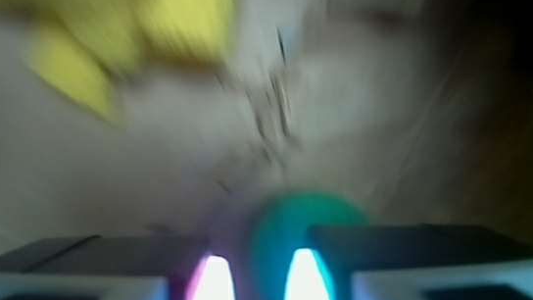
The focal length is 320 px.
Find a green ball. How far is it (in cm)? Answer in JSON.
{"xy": [277, 234], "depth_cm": 11.7}
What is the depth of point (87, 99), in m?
0.097
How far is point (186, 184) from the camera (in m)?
0.113
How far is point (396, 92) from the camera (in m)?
0.114
